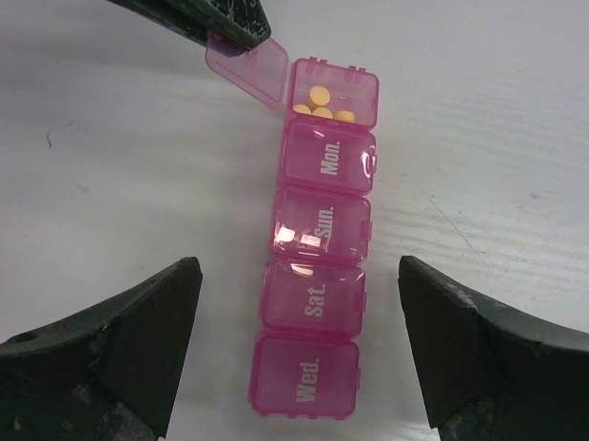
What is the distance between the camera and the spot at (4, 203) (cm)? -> It's about 19.3 cm away.
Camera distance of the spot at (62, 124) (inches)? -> Maybe 7.8 in.
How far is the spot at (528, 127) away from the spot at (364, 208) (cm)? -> I'd say 9.0 cm.
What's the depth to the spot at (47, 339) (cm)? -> Roughly 7.4 cm.
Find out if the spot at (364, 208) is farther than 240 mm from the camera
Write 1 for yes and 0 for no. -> 0
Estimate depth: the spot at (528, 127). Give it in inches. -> I'd say 6.5 in.
